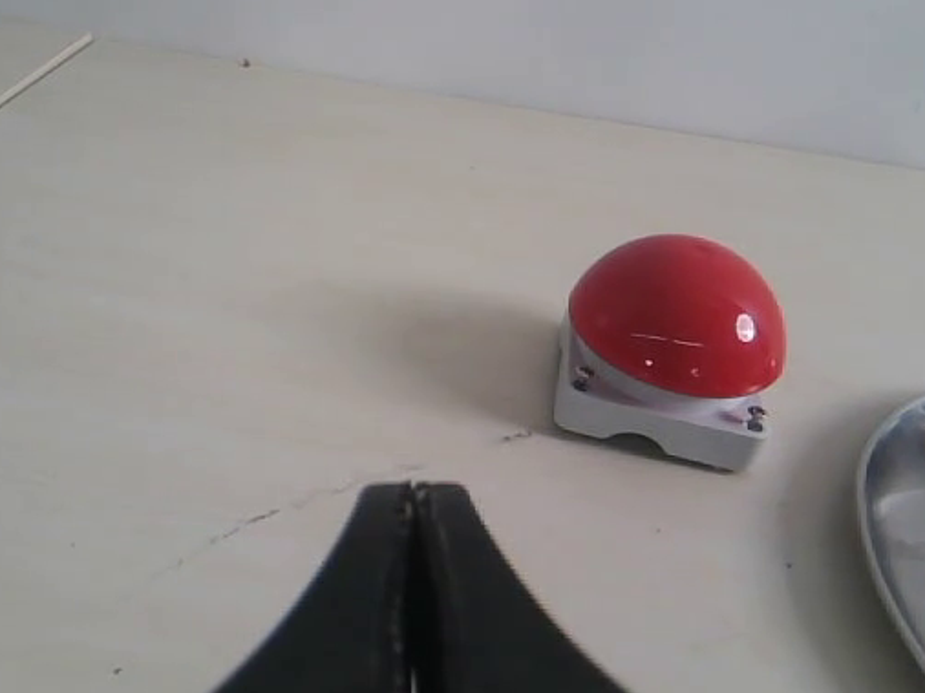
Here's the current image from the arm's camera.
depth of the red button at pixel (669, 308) 352 millimeters from the camera.
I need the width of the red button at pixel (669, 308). About 84 millimeters across.
